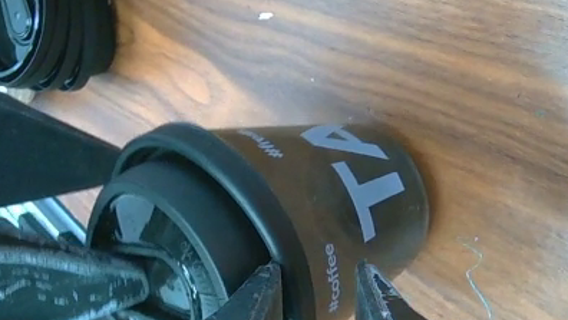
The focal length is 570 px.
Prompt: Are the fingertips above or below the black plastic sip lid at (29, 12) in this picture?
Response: Below

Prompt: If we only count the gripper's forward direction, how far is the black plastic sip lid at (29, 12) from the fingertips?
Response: Roughly 22.7 cm

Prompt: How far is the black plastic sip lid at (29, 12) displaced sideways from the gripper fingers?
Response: Left: 17.9 cm

